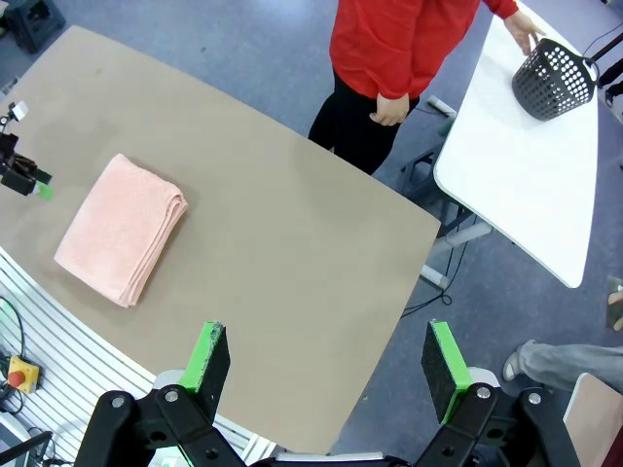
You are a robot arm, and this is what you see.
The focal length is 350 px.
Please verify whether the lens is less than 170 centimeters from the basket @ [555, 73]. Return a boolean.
true

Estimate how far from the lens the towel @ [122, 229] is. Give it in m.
I'd say 0.609 meters.

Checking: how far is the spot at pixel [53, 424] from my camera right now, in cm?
The camera is 65.6 centimeters from the spot at pixel [53, 424].

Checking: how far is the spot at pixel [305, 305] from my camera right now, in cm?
69.7 centimeters from the camera.

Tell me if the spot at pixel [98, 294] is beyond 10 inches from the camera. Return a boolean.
true

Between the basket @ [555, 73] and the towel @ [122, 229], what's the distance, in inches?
My estimate is 46.9 inches.

